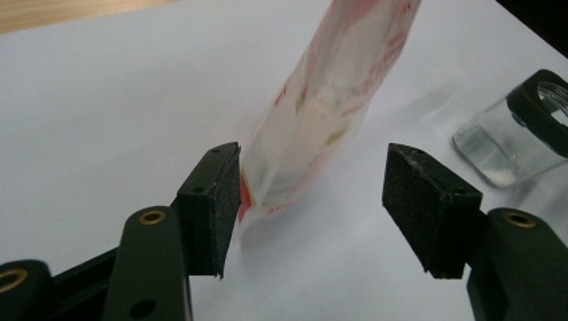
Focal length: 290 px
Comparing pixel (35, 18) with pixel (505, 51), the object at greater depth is pixel (505, 51).
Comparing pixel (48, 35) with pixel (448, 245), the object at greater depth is pixel (48, 35).
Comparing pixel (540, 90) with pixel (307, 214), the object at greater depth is pixel (540, 90).
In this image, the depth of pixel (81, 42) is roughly two hundred thirty-seven millimetres.
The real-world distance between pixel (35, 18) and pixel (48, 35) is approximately twenty-four millimetres.
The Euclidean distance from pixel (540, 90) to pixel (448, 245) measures two hundred eighty-seven millimetres.
